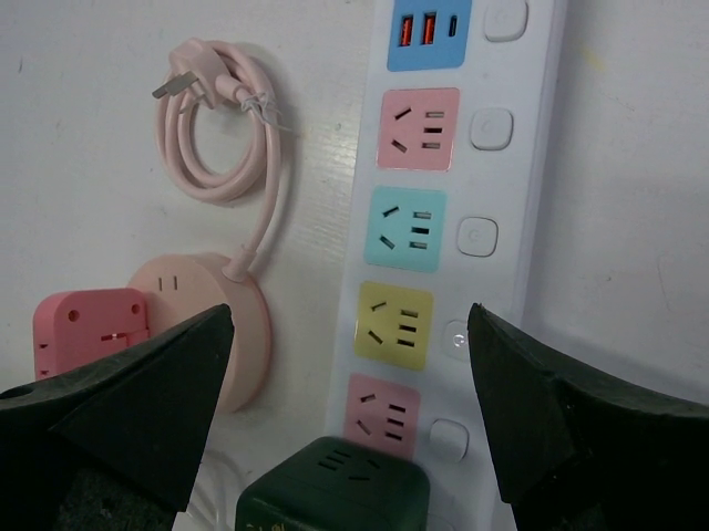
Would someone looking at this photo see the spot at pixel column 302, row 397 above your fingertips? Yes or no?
no
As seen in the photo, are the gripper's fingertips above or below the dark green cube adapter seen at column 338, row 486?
above
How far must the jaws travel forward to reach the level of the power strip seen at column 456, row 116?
7.6 centimetres
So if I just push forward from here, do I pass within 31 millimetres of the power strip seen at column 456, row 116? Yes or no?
no
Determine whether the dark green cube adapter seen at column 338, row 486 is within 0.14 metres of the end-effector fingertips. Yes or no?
yes
